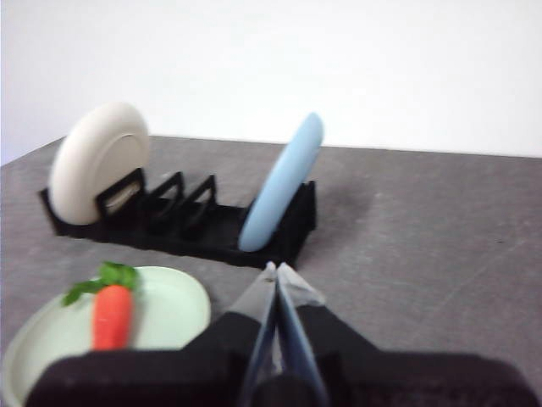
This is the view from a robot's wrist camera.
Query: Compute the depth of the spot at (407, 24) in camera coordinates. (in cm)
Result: 67.1 centimetres
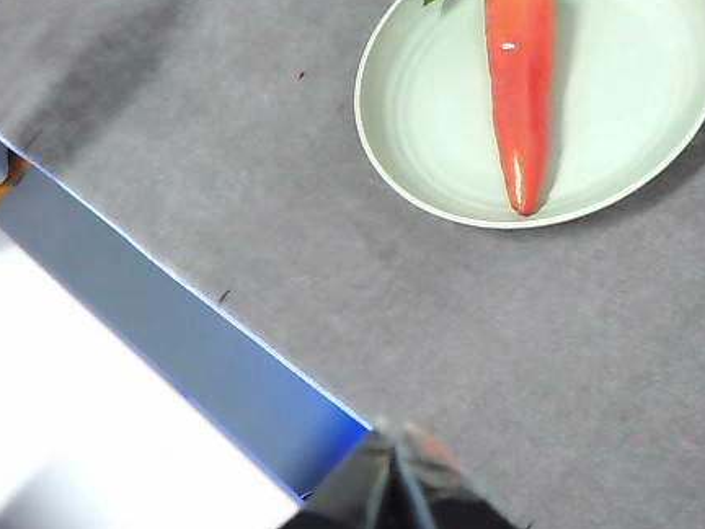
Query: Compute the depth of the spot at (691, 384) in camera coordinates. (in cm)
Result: 32.7 centimetres
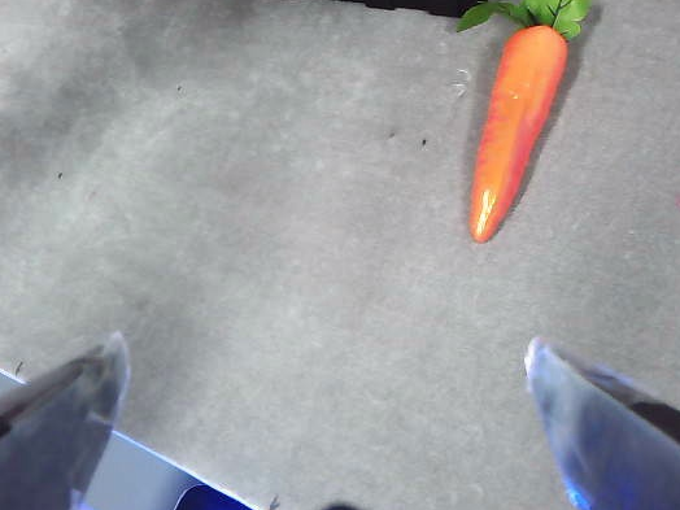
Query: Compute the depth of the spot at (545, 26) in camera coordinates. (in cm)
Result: 36.1 centimetres
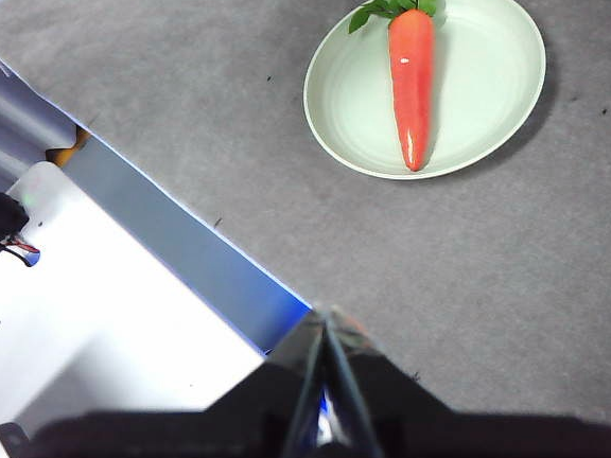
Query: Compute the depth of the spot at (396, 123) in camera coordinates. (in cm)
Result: 40.7 centimetres
